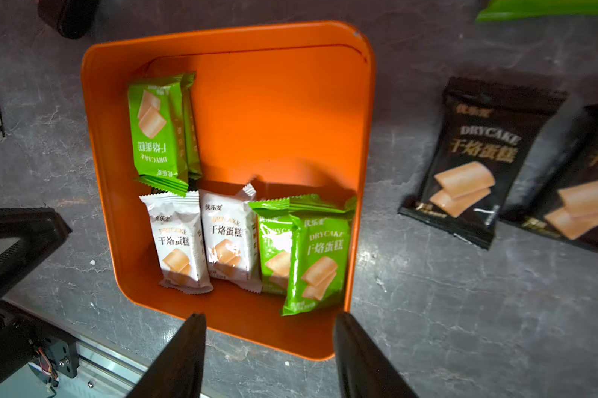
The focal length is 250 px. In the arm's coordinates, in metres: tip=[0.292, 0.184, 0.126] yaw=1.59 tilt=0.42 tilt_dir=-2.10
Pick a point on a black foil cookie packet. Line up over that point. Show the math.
Black foil cookie packet: at (495, 116)
Going straight down, the gripper lands at: (311, 239)
Offset right in the image ≈ 0.092 m
Offset up in the image ≈ 0.074 m
Image right, in the arm's axes = (cos(yaw), sin(yaw)) = (cos(1.59), sin(1.59)) = (-0.019, 1.000)
Image up, in the arm's axes = (-sin(yaw), cos(yaw)) = (-1.000, -0.019)
Move = offset right * image right + offset up * image up = 0.092 * (-0.019, 1.000) + 0.074 * (-1.000, -0.019) = (-0.076, 0.091) m
Target = tip + move = (0.292, 0.184) + (-0.076, 0.091) = (0.216, 0.275) m
Length of the move = sqrt((-0.076)^2 + 0.091^2) = 0.119 m
Lined up before the move (within 0.02 m)? 0.119 >= 0.02, so no
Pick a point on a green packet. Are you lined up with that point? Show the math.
Green packet: at (320, 222)
Going straight down, the gripper lands at: (311, 239)
Offset right in the image ≈ 0.005 m
Offset up in the image ≈ 0.010 m
Image right, in the arm's axes = (cos(yaw), sin(yaw)) = (cos(1.59), sin(1.59)) = (-0.019, 1.000)
Image up, in the arm's axes = (-sin(yaw), cos(yaw)) = (-1.000, -0.019)
Move = offset right * image right + offset up * image up = 0.005 * (-0.019, 1.000) + 0.010 * (-1.000, -0.019) = (-0.010, 0.005) m
Target = tip + move = (0.292, 0.184) + (-0.010, 0.005) = (0.282, 0.189) m
Length of the move = sqrt((-0.010)^2 + 0.005^2) = 0.011 m
Lined up (within 0.02 m)? 0.011 < 0.02, so yes
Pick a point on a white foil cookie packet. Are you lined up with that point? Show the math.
White foil cookie packet: at (174, 211)
Going straight down, the gripper lands at: (311, 239)
Offset right in the image ≈ -0.116 m
Offset up in the image ≈ 0.000 m
Image right, in the arm's axes = (cos(yaw), sin(yaw)) = (cos(1.59), sin(1.59)) = (-0.019, 1.000)
Image up, in the arm's axes = (-sin(yaw), cos(yaw)) = (-1.000, -0.019)
Move = offset right * image right + offset up * image up = -0.116 * (-0.019, 1.000) + 0.000 * (-1.000, -0.019) = (0.002, -0.116) m
Target = tip + move = (0.292, 0.184) + (0.002, -0.116) = (0.294, 0.068) m
Length of the move = sqrt(0.002^2 + (-0.116)^2) = 0.116 m
Lined up (within 0.02 m)? 0.116 >= 0.02, so no
